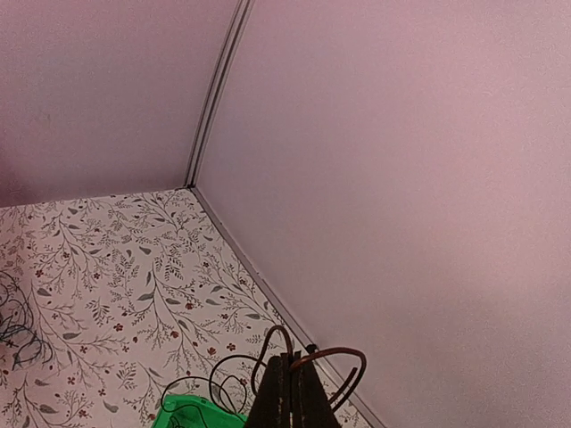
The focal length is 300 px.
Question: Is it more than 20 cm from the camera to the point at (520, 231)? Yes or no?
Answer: Yes

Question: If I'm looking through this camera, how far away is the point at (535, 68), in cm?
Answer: Approximately 26.8 cm.

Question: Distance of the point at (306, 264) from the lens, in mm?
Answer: The depth is 611 mm.

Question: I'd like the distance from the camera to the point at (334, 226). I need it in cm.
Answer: Roughly 55.1 cm from the viewpoint.

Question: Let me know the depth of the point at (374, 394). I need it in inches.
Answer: Maybe 19.9 in.

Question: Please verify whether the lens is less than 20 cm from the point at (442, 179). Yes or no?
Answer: No

